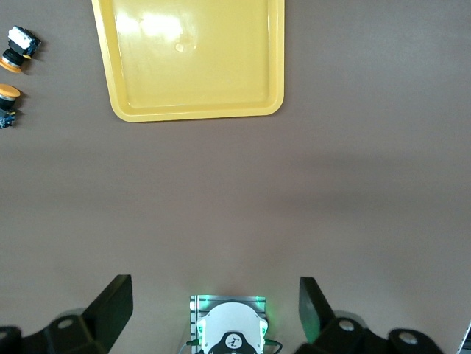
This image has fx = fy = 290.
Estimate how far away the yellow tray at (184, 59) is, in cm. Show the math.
Actual size ≈ 33.4 cm
Edge pixels: (103, 60), (283, 60)
Size in the image = 283 − 103 = 180 px
Depth = focal length × actual size / size in the image = 290 × 33.4 / 180 = 53.8 cm
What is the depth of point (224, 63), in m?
0.551
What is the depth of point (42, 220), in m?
0.652
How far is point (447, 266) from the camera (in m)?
0.709
